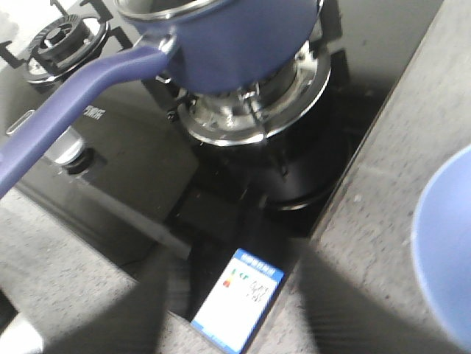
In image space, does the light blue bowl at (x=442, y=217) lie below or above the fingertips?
above

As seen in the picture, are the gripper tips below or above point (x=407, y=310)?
above

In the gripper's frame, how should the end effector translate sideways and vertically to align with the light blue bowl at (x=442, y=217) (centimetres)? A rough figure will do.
right: 12 centimetres, down: 3 centimetres

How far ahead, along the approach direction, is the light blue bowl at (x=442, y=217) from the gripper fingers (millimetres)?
89 millimetres

